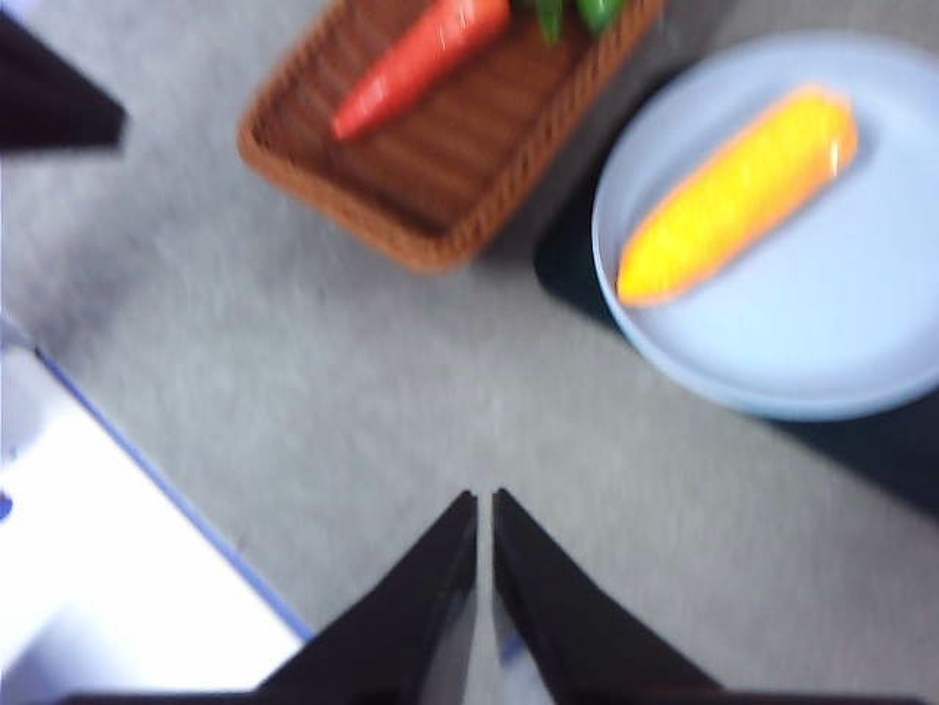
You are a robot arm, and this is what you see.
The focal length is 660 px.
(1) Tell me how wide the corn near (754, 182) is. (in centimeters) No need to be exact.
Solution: 5 cm
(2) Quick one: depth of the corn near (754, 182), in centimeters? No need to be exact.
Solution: 32 cm
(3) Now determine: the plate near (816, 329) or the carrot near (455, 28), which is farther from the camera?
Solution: the carrot
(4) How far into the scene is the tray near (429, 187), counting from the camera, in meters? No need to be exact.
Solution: 0.43 m
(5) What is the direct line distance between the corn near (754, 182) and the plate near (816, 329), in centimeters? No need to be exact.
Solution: 8 cm
